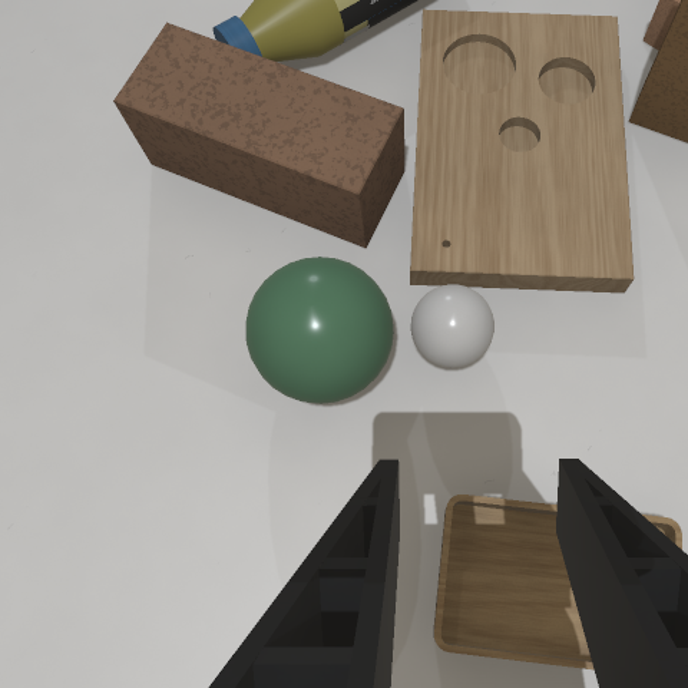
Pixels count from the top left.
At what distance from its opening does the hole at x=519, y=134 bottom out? 0.008 meters
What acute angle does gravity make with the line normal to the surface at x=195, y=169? 90°
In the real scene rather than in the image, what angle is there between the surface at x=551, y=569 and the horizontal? 0°
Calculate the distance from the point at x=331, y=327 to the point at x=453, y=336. 0.059 meters
